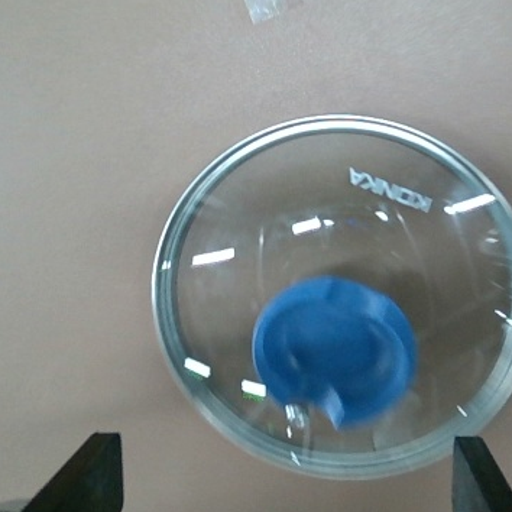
Operator: Where does the lid sit, left or right, with respect to the gripper?
Robot: Hmm, right.
Operator: Camera-to-lid range? No need to be exact.
Robot: 244 mm.
Operator: Identify whether the end effector should move up or down in the wrist image to point at the lid.
Robot: Direction: up.
